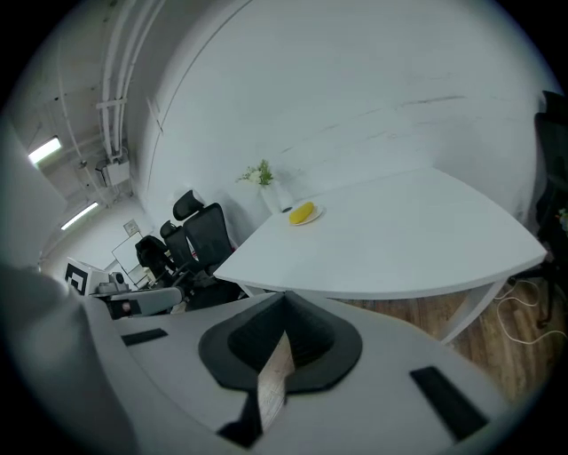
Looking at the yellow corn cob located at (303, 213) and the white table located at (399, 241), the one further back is the yellow corn cob.
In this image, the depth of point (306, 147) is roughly 26.4 inches.
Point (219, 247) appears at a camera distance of 44.1 inches.
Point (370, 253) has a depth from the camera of 10.2 inches.
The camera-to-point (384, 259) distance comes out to 9.0 inches.
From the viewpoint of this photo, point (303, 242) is 16.8 inches away.
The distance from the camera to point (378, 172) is 22.6 inches.
